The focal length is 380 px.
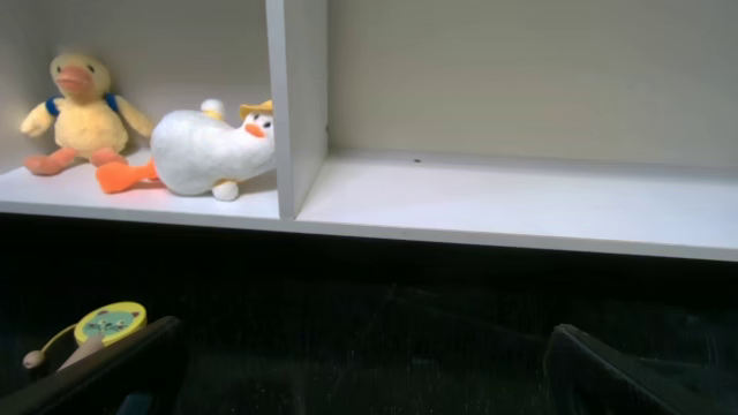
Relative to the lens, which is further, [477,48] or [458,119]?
[458,119]

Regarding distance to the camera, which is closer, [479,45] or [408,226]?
[408,226]

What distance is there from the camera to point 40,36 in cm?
39.9

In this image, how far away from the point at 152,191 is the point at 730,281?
573 millimetres

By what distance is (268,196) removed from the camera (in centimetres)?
33.9

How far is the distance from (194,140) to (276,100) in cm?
8.9

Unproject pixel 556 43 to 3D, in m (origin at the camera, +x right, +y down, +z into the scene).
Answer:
(0.195, -0.173, 0.386)

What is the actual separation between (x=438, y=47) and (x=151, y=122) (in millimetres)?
331

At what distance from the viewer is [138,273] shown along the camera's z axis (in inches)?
15.24

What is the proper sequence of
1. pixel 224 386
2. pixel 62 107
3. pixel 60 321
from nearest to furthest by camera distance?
pixel 224 386
pixel 60 321
pixel 62 107

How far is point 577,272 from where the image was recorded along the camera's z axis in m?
0.394

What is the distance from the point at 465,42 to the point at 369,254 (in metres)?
0.247

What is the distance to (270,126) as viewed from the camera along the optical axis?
31.4 cm

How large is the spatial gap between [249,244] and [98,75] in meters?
0.234

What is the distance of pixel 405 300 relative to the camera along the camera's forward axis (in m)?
0.357

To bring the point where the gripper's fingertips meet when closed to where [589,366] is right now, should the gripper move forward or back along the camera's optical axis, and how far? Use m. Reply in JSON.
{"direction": "back", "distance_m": 0.021}

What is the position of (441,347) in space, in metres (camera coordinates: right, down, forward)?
(0.061, 0.112, 0.309)

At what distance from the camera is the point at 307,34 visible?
30.9 cm

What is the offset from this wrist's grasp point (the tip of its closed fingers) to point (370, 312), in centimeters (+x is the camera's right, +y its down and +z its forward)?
(0.3, 6.2, 24.2)

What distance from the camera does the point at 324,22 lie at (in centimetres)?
37.2

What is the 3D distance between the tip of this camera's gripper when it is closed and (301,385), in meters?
0.208

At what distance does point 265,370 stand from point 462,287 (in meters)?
0.199

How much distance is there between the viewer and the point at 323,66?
38.8cm

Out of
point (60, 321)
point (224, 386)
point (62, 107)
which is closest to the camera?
point (224, 386)

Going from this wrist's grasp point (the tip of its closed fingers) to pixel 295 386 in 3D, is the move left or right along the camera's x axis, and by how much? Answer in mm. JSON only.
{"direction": "left", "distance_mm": 52}

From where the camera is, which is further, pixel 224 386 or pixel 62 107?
pixel 62 107

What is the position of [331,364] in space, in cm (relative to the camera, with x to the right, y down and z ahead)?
(-2.8, 11.9, 29.3)
